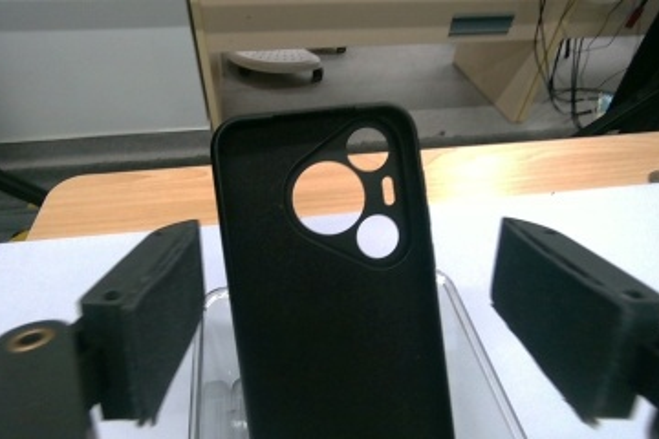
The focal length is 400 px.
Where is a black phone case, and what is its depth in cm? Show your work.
Location: (332, 295)
Opposite edges: (231, 292), (435, 266)
Apparent size = √((435 - 231)² + (292 - 266)²) = 206 px
Actual size ≈ 7.9 cm
Depth = focal length · actual size / apparent size = 400 · 7.9 / 206 = 15.3 cm
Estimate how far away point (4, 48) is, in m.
1.08
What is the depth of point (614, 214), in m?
0.29
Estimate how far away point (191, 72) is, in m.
1.22
